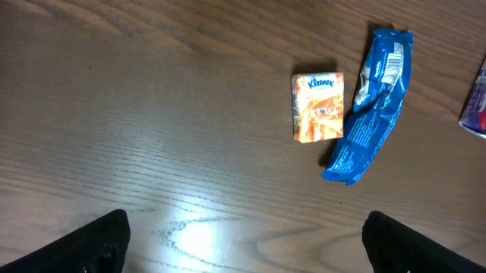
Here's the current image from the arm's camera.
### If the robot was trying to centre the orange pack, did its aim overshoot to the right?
no

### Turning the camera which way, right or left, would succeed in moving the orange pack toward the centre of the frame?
right

